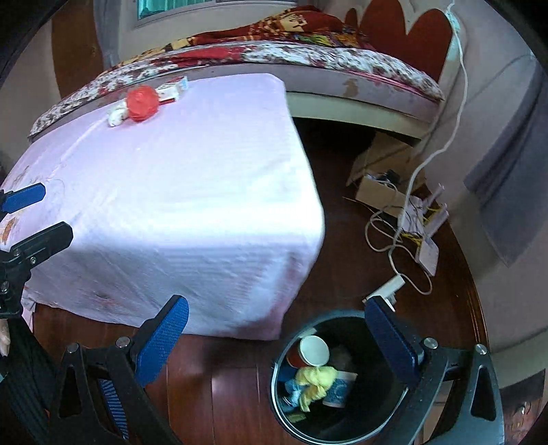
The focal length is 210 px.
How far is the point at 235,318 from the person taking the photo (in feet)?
1.16

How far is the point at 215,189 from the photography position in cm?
17.9

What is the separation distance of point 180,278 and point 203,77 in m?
0.61

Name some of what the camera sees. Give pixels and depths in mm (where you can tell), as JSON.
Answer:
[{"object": "wooden floor", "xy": [223, 393], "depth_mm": 410}, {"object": "upright dark bin", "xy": [342, 435]}, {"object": "yellow rag", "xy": [315, 380], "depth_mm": 343}]

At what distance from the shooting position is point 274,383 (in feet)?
0.81

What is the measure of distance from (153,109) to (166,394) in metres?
0.67

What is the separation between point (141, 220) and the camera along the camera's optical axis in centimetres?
16.1

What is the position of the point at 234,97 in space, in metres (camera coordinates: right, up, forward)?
(-0.076, 0.259, 0.327)

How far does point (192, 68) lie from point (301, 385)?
0.90 metres

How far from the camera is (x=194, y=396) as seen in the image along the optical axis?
395 millimetres

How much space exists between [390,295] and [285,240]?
19.87 inches

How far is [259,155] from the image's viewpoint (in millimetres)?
208

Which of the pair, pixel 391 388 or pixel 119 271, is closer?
pixel 119 271

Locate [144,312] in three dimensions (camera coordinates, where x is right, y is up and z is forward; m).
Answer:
(-0.253, -0.146, 0.329)

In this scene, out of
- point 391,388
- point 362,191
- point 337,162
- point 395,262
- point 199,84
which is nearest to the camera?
point 391,388

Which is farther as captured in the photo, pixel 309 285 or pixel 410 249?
pixel 410 249

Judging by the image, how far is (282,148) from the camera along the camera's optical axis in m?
0.22

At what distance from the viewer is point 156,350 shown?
7.0 centimetres
